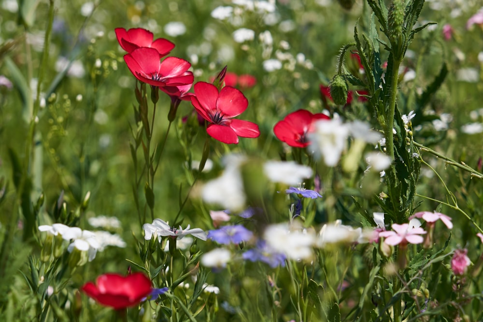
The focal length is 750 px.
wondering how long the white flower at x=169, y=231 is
3 centimetres or so.
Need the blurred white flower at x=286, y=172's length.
About 2 centimetres.
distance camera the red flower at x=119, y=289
About 28 centimetres.
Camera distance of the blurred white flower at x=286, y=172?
27 centimetres from the camera.
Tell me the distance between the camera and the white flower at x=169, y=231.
Close to 34 centimetres.
